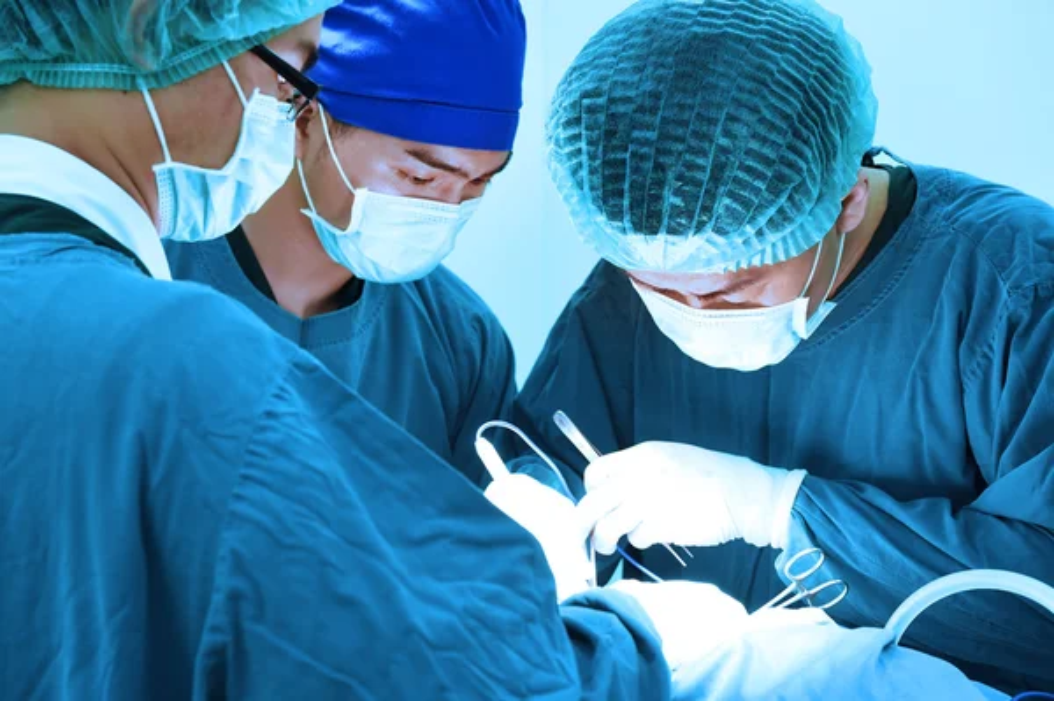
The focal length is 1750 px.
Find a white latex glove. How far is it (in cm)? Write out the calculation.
Pixel: (687, 498)
Edge pixels: (585, 496), (793, 501)
Span in pixels = √((793 − 585)² + (501 − 496)²) = 208 px
Actual span ≈ 16.7 cm
Depth = focal length × actual span ÷ span in pixels = 1750 × 16.7 ÷ 208 = 140.5 cm
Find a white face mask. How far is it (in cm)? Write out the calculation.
Pixel: (740, 325)
Edge pixels: (663, 332), (830, 313)
Span in pixels = √((830 − 663)² + (332 − 313)²) = 168 px
Actual span ≈ 13.4 cm
Depth = focal length × actual span ÷ span in pixels = 1750 × 13.4 ÷ 168 = 139.6 cm
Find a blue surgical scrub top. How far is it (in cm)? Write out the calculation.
Pixel: (387, 343)
Edge pixels: (166, 245), (510, 403)
Span in pixels = √((510 − 166)² + (403 − 245)²) = 379 px
Actual span ≈ 34.0 cm
Depth = focal length × actual span ÷ span in pixels = 1750 × 34.0 ÷ 379 = 157.0 cm
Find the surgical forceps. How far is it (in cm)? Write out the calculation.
Pixel: (592, 457)
Edge pixels: (557, 411), (682, 566)
Span in pixels = √((682 − 557)² + (566 − 411)²) = 199 px
Actual span ≈ 16.4 cm
Depth = focal length × actual span ÷ span in pixels = 1750 × 16.4 ÷ 199 = 144.2 cm
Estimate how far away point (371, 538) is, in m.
0.950
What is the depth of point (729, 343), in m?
1.401
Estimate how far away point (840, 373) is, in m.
1.433
